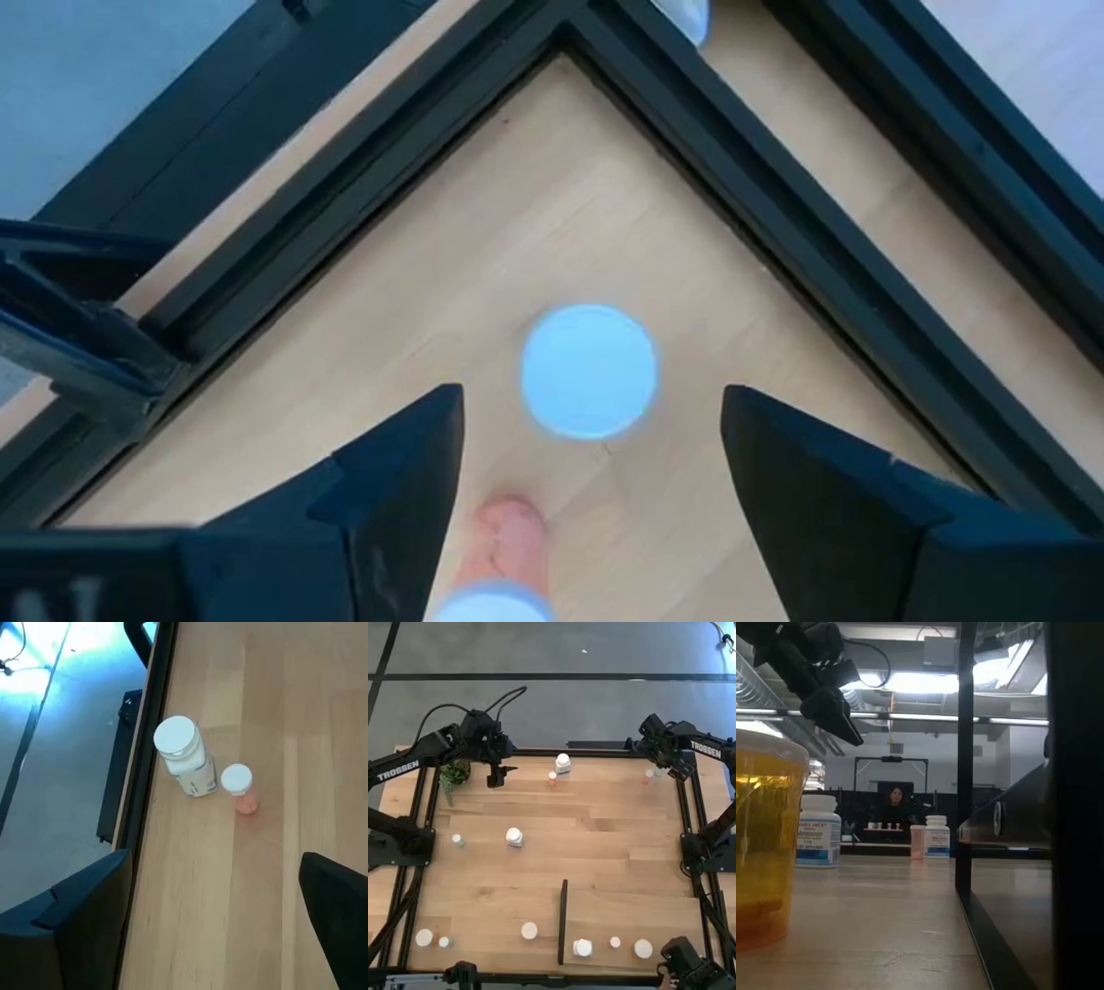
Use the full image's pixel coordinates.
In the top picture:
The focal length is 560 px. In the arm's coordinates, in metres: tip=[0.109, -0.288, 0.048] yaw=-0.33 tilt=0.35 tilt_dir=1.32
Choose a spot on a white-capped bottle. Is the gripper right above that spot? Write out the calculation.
White-capped bottle: pixel (589, 370)
Where the gripper would land: (606, 406)
Error right in the image ≈ -0.004 m
Error up in the image ≈ 0.007 m
Image right, in the arm's axes = (cos(yaw), sin(yaw)) = (cos(-0.33), sin(-0.33)) = (0.946, -0.324)
Image up, in the arm's axes = (-sin(yaw), cos(yaw)) = (0.324, 0.946)
Move = error right × image right + error up × image up = -0.004 × (0.946, -0.324) + 0.007 × (0.324, 0.946) = (-0.002, 0.008) m
New position = tip + move = (0.109, -0.288) + (-0.002, 0.008) = (0.107, -0.280) m
Length of the move = √((-0.002)² + 0.008²) = 0.008 m
Lined up (within 0.02 m)? 0.008 < 0.02, so yes
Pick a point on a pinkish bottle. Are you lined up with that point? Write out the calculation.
Pinkish bottle: pixel (501, 557)
Where the gripper would land: (606, 406)
Error right in the image ≈ -0.025 m
Error up in the image ≈ -0.049 m
Image right, in the arm's axes = (cos(yaw), sin(yaw)) = (cos(-0.33), sin(-0.33)) = (0.946, -0.324)
Image up, in the arm's axes = (-sin(yaw), cos(yaw)) = (0.324, 0.946)
Move = error right × image right + error up × image up = -0.025 × (0.946, -0.324) + (-0.049) × (0.324, 0.946) = (-0.040, -0.038) m
New position = tip + move = (0.109, -0.288) + (-0.040, -0.038) = (0.069, -0.326) m
Length of the move = √((-0.040)² + (-0.038)²) = 0.055 m
Lined up (within 0.02 m)? 0.055 ≥ 0.02, so no
